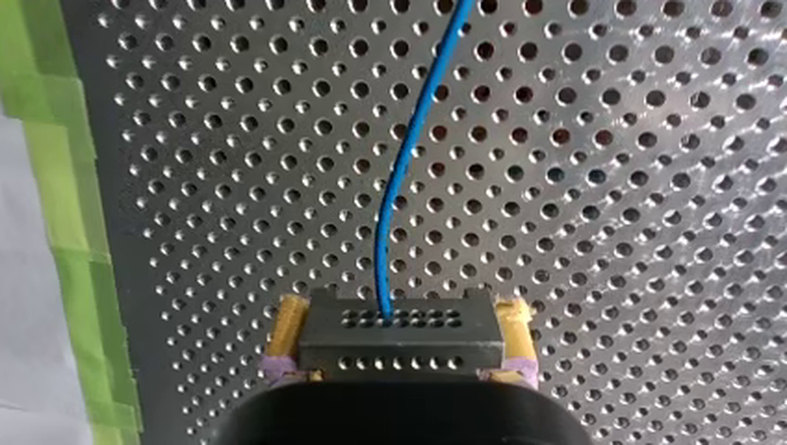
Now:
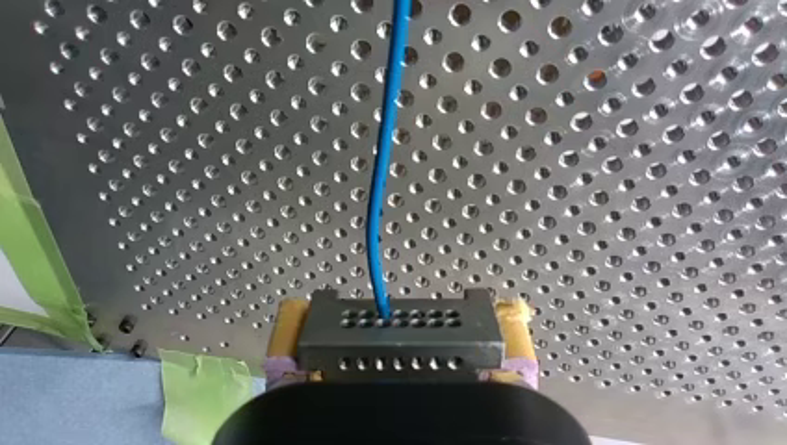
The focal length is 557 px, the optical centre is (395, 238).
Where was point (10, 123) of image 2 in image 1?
[144, 441]
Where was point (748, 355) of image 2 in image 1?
out of view
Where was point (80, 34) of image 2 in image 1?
[208, 391]
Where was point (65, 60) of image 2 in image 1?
[195, 405]
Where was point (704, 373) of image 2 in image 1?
out of view
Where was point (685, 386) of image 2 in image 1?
out of view
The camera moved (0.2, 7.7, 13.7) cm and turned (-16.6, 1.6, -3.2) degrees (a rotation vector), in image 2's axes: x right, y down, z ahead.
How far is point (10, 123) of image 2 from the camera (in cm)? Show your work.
Same point in image 1: (144, 441)
Lens distortion: small
Without the rotation = (144, 441) rotated by (16.6, -1.6, 3.2) degrees = (134, 259)
Parallax in y = 259 - 123 = 136 px
Pixels from centre = 259 - 238 = 21 px
Depth = (focal length · move down - pixels from centre · move ahead) / parallax = (557 · 7.7 - 21 · 13.7) / 136 = (4288.9 - 287.7) / 136 = 4001.2 / 136 = 29.4 cm
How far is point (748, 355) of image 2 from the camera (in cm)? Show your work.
Same point in image 1: out of view, so can't triangulate
Depth by eye ≈ 33.5 cm
